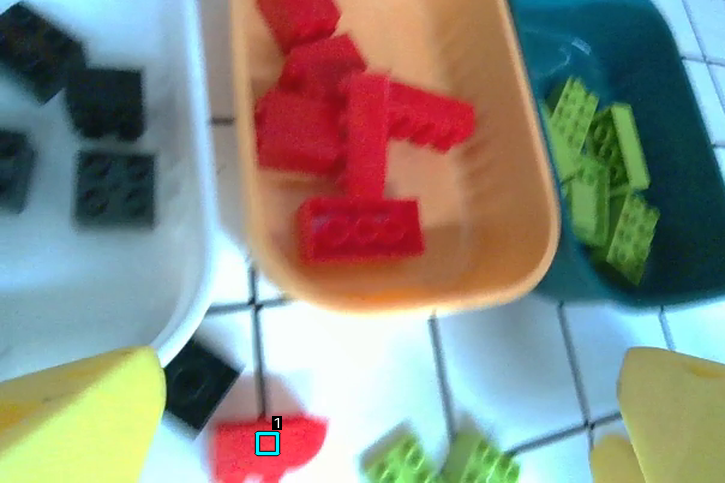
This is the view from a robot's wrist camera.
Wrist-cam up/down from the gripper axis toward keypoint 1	down
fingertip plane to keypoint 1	58 millimeters
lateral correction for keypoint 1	left: 48 millimeters
